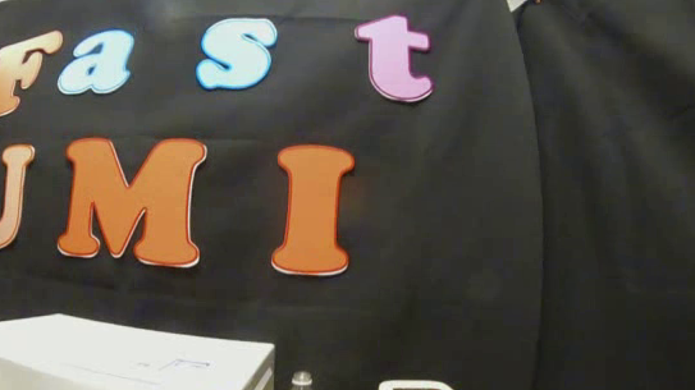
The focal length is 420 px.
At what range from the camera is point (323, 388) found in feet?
2.458

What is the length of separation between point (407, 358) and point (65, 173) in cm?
90.7

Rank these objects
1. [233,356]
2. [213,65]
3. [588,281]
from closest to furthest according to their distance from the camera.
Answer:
[233,356], [588,281], [213,65]

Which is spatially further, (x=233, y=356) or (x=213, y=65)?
(x=213, y=65)

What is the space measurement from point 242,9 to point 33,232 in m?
0.812

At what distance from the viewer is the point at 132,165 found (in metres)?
0.799

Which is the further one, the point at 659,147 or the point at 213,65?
the point at 213,65

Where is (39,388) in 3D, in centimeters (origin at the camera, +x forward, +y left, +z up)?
(29.1, 33.3, -23.3)

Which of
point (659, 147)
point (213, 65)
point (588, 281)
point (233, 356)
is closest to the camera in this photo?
point (233, 356)

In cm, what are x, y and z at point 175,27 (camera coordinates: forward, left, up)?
(88.0, 42.6, 49.3)

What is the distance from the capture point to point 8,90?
0.777 metres

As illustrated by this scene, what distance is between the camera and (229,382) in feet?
1.210

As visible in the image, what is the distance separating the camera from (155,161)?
0.806 metres

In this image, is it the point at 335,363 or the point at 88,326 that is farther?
the point at 335,363

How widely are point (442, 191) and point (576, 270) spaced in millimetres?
373

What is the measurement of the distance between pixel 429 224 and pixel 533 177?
0.293 meters

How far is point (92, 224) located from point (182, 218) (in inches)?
8.77

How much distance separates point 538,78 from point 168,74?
94.3 centimetres

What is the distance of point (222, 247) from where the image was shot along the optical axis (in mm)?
788

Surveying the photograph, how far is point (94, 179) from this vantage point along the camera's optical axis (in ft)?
2.564

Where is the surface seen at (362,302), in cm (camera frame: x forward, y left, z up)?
(79.5, -3.3, -24.7)

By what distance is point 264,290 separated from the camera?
2.560ft

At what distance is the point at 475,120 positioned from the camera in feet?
2.962
